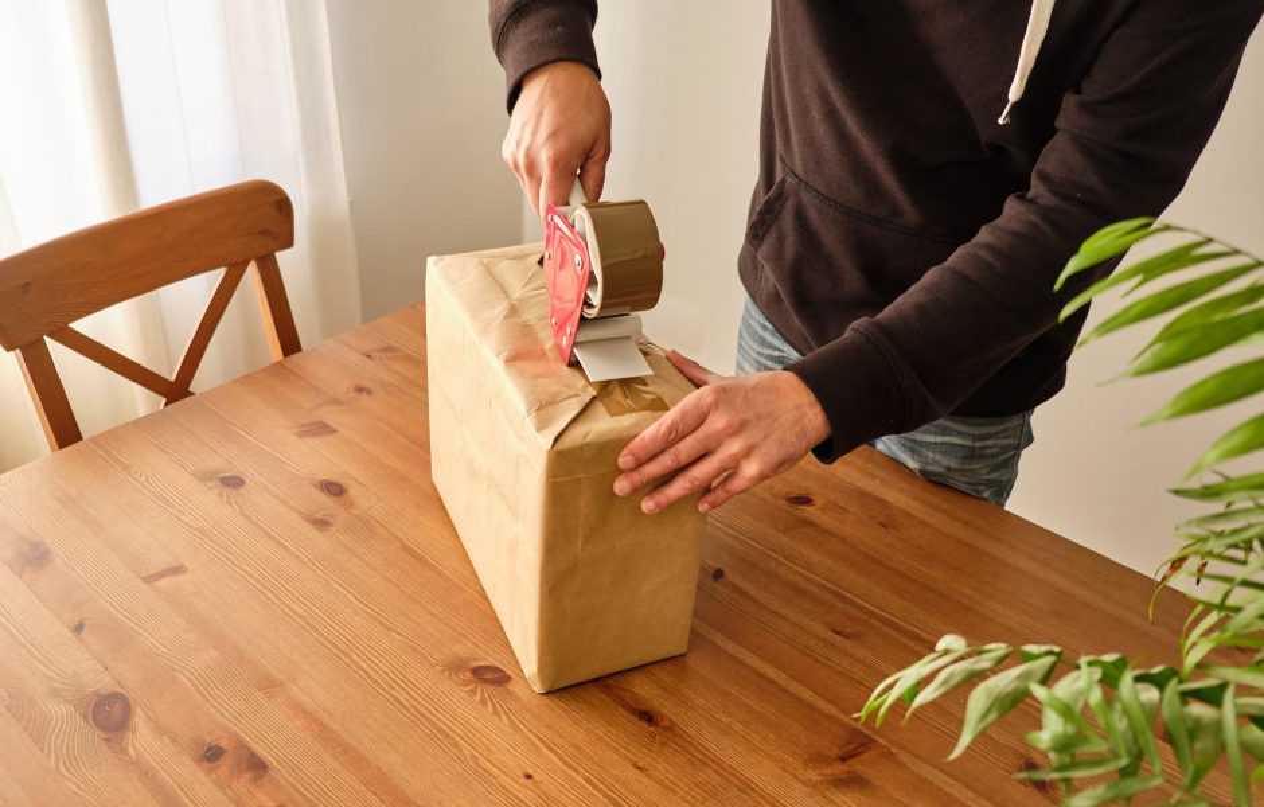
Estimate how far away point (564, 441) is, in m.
0.86
